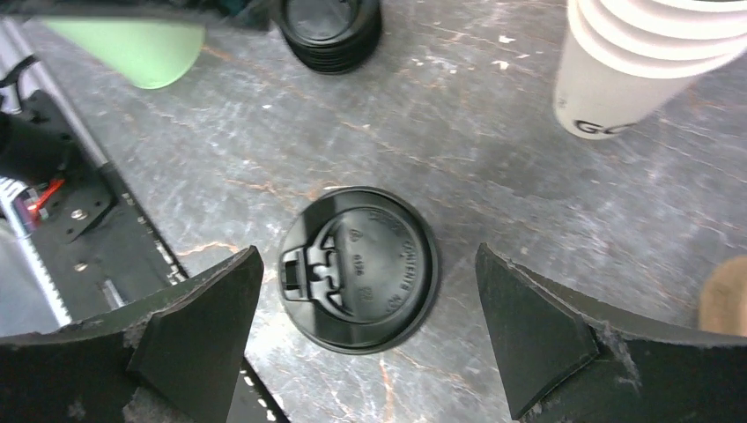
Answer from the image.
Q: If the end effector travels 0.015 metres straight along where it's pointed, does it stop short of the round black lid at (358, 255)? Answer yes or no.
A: Yes.
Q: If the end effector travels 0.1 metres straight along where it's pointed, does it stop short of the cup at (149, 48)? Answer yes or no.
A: Yes.
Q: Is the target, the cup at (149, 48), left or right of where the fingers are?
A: Left.
